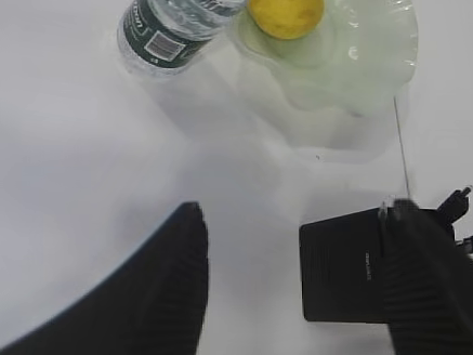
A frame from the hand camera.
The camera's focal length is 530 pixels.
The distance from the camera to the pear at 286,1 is 17.7 inches.
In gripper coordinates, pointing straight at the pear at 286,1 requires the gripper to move down.
